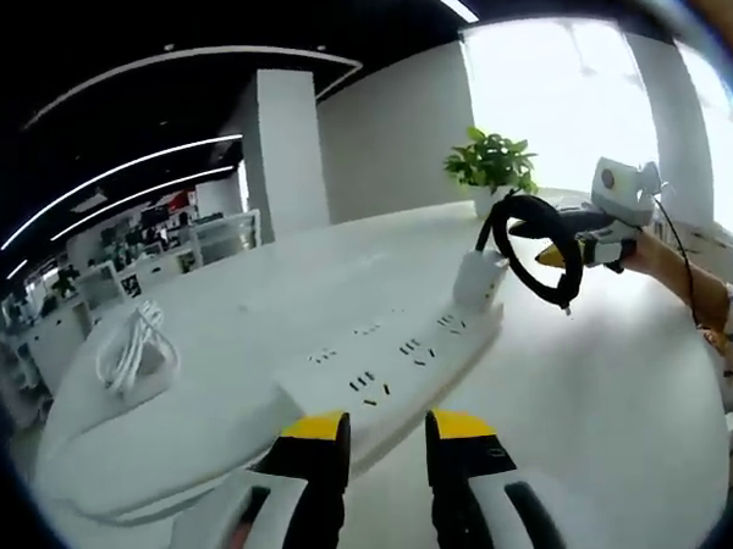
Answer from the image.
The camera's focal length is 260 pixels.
I'm trying to figure out if the potted plant seen at column 492, row 170 or the white power strip seen at column 389, row 367 is closer to the camera. Which?
The white power strip
I'm trying to figure out if the white charger seen at column 478, row 277 or pixel column 273, row 218 is closer to the camera. Which?
The white charger seen at column 478, row 277
I'm trying to figure out if pixel column 257, row 360 or pixel column 406, row 121 is closer to the camera. Which?
Pixel column 257, row 360
I'm trying to figure out if pixel column 292, row 218 or pixel column 469, row 294 is closer to the camera. Which?
Pixel column 469, row 294
I'm trying to figure out if pixel column 225, row 231 or pixel column 270, row 154 is closer to the camera. Which?
Pixel column 225, row 231
Give an estimate of the distance between the white power strip seen at column 389, row 367 and the potted plant seen at column 492, row 170. Measure in millimeters.
About 824 mm
Give the 3D distance separating pixel column 270, row 154 and the white charger seen at column 478, row 277. Measure in millimeters.
About 2454 mm
